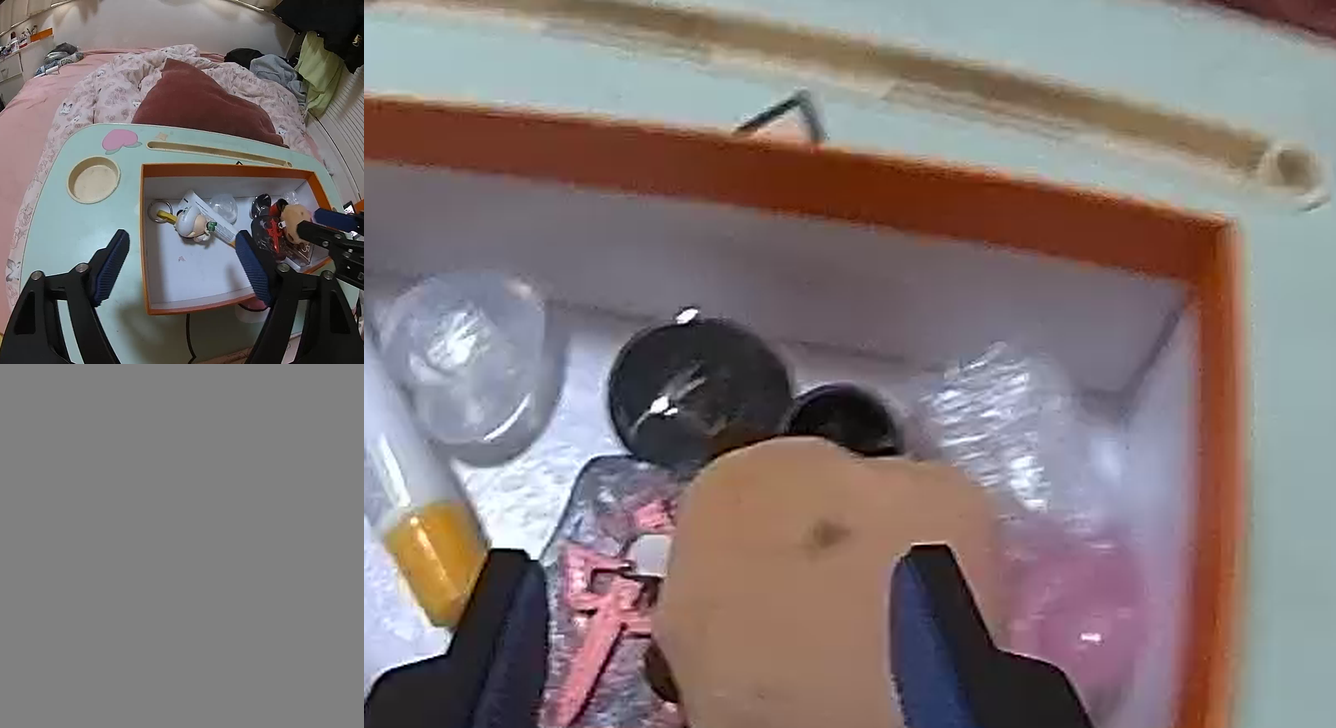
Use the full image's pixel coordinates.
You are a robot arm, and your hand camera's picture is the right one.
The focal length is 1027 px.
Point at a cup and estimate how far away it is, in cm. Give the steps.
Location: (477, 356)
Opposite edges: (430, 277), (532, 444)
Size in the image = √((532 − 430)² + (444 − 277)²) = 196 px
Actual size ≈ 4.5 cm
Depth = focal length × actual size / size in the image = 1027 × 4.5 / 196 = 23.6 cm
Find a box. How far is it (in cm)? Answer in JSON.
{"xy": [636, 166], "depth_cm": 18.5}
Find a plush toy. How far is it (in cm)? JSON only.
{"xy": [816, 612], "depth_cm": 13.7}
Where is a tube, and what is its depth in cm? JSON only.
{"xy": [370, 432], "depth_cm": 20.0}
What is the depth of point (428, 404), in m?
0.22
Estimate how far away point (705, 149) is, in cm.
17.8
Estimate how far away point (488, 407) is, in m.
0.22
